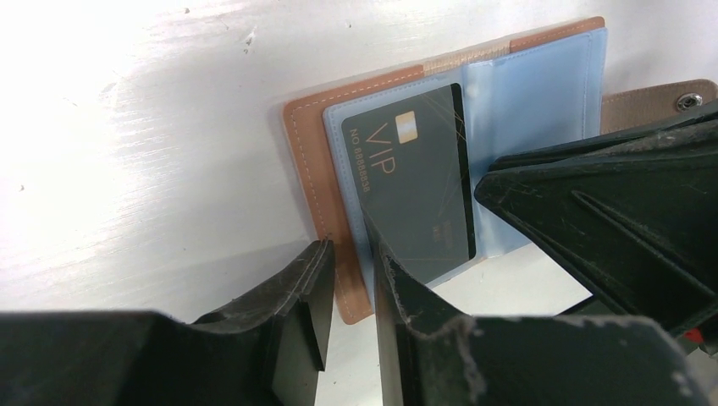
**Question:** Which way, and how far, should the hand shift sideways to be centered on the card holder at pixel (304, 169)?
**Answer:** Approximately 0.02 m to the left.

**Question:** The dark VIP card at pixel (415, 187) sits on which side of the fingers, left or right?
**Answer:** That's right.

**Question:** how far away is the dark VIP card at pixel (415, 187) from the camera in this shot
**Answer:** Estimated at 0.16 m.

